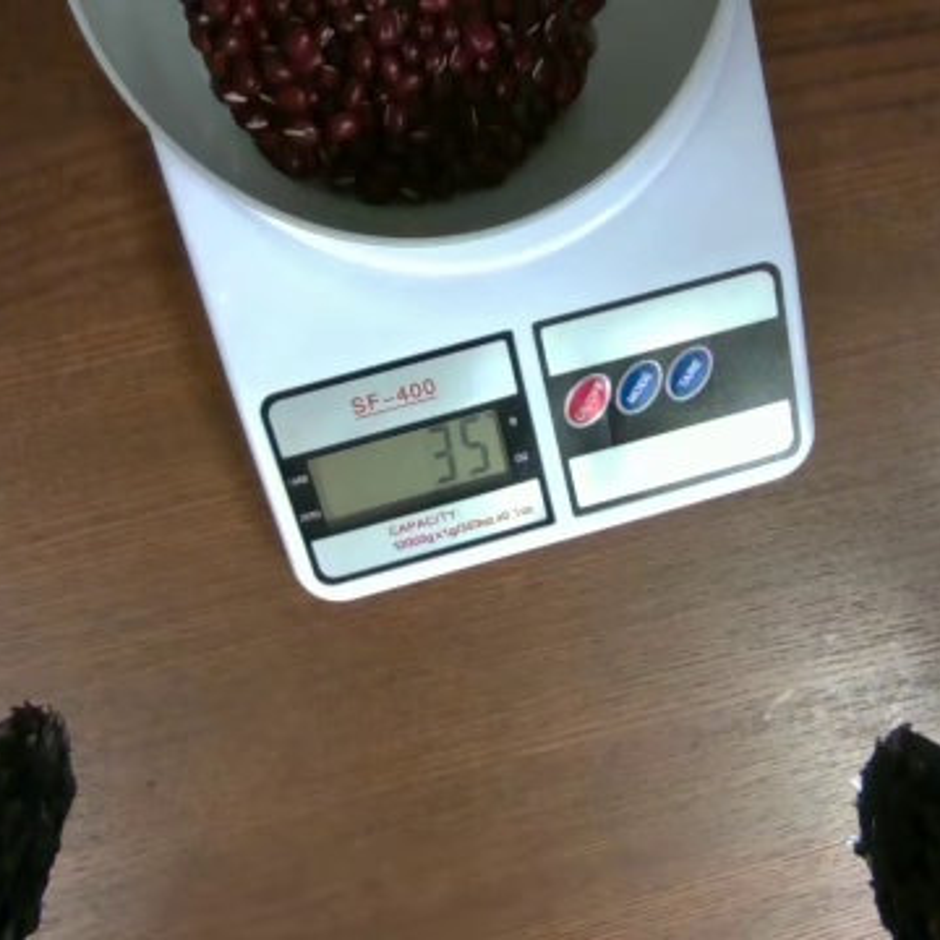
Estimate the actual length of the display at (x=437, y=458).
0.052m

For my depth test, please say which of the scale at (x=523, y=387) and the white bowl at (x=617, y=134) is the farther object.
the scale

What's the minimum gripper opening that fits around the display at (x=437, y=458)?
0.018m

